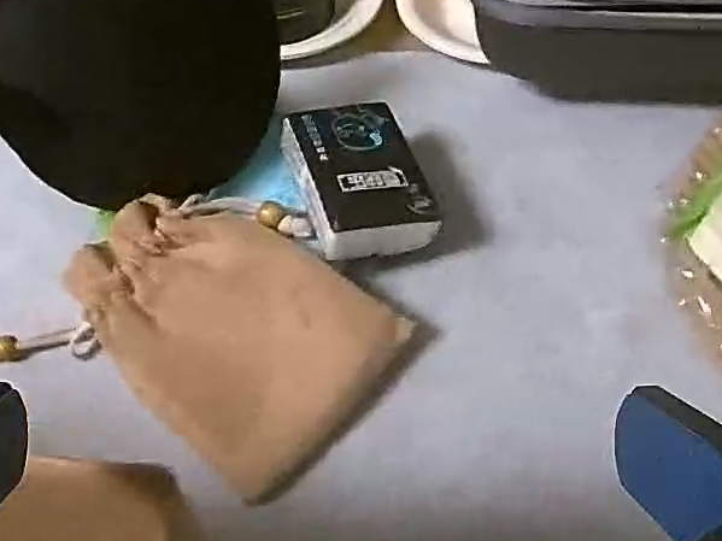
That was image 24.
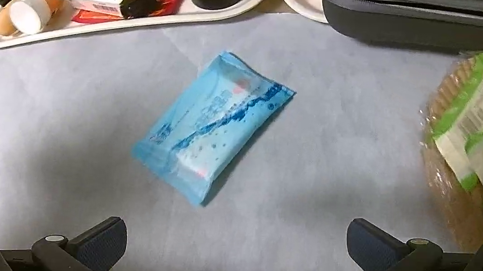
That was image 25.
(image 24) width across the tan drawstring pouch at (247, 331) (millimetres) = 92
